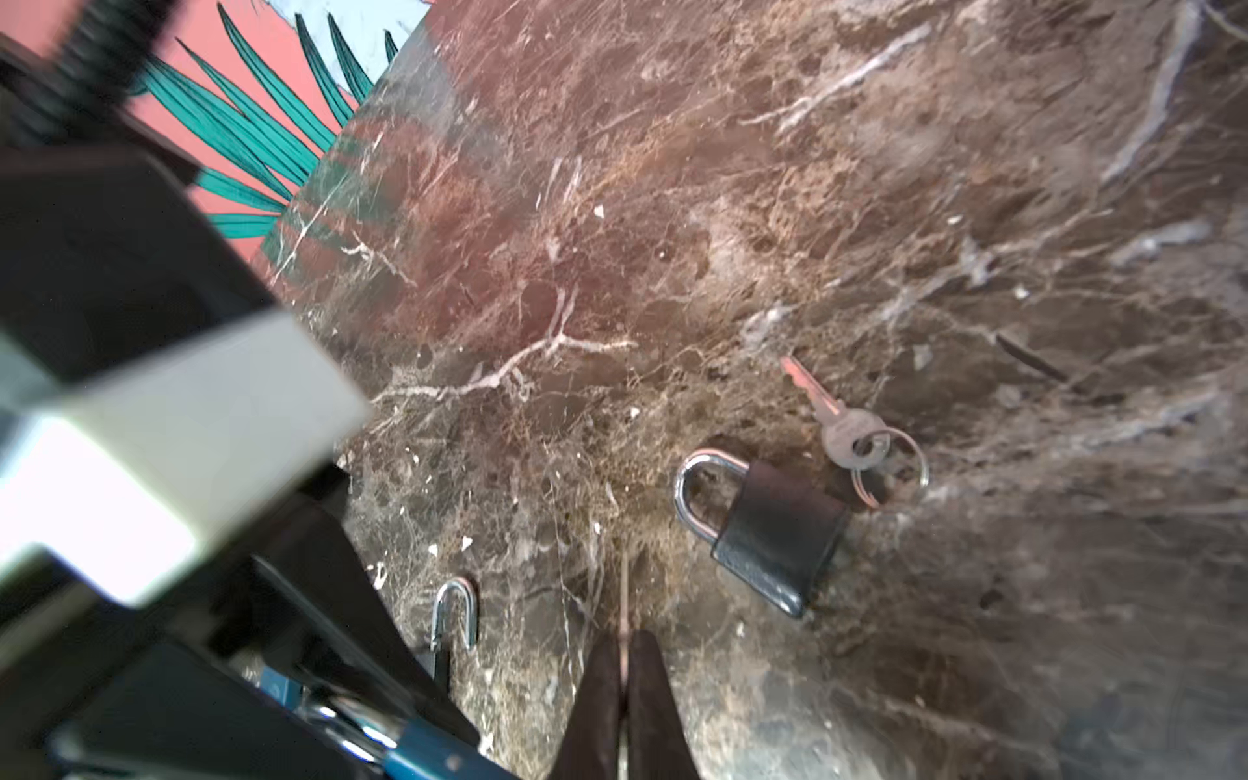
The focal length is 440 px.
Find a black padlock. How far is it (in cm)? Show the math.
Pixel: (777, 537)
Opposite edges: (726, 568), (778, 470)
Size in pixels = √((778 − 726)² + (568 − 470)²) = 111 px
Real size ≈ 3.0 cm
Distance = focal length × real size / size in pixels = 440 × 3.0 / 111 = 11.9 cm
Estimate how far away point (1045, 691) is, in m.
0.093
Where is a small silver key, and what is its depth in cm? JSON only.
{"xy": [847, 424], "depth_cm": 12.5}
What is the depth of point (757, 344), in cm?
14.8
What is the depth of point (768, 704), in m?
0.124
